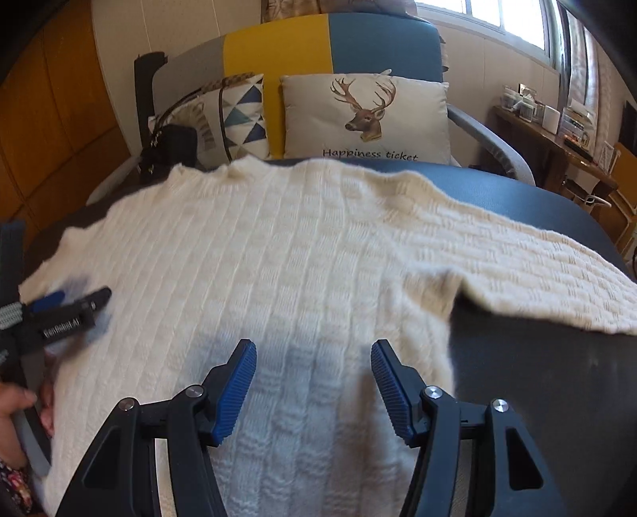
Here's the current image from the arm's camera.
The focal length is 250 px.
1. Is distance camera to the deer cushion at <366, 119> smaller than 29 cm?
no
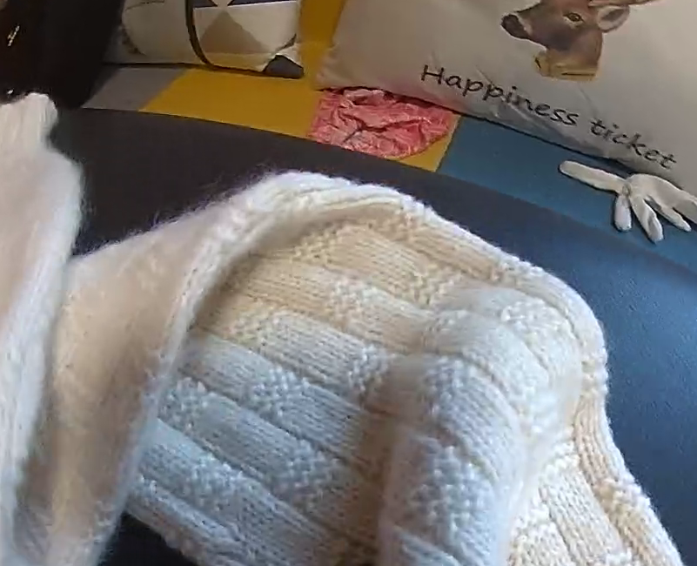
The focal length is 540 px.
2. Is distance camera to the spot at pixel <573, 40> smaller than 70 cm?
yes
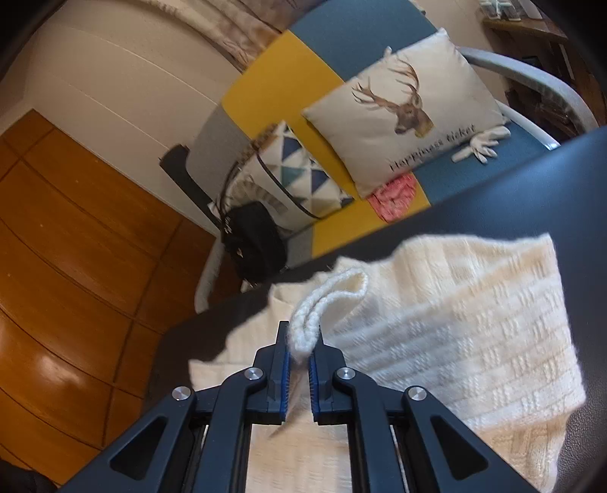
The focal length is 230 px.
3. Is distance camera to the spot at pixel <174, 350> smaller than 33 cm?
no
